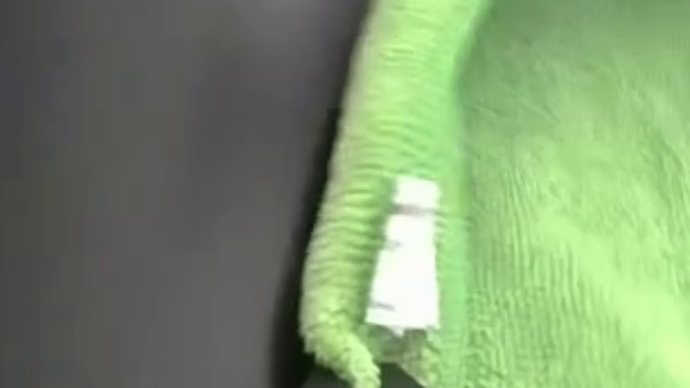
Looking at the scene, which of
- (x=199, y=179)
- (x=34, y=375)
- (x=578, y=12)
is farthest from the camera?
(x=578, y=12)

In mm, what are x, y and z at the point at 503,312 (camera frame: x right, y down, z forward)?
(25, 19, 115)

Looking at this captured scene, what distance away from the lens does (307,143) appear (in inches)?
4.66

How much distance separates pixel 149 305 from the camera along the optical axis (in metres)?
0.096

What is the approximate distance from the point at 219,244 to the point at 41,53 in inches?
1.55

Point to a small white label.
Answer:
[404, 280]

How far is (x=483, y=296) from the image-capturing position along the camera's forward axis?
11.6 centimetres

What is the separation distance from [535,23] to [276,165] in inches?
2.66

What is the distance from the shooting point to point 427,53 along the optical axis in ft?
0.424

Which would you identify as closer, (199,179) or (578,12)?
(199,179)

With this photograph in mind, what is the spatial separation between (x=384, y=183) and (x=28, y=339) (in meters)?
0.057

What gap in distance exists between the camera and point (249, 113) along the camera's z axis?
0.383ft

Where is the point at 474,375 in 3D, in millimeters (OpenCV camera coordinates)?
(19, 27, 109)

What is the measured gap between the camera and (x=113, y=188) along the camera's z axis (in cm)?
10.2

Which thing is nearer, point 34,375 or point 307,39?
point 34,375

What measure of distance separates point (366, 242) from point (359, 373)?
0.074 feet

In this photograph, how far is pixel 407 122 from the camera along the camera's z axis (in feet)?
0.400

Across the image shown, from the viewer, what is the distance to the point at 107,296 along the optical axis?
9.5cm
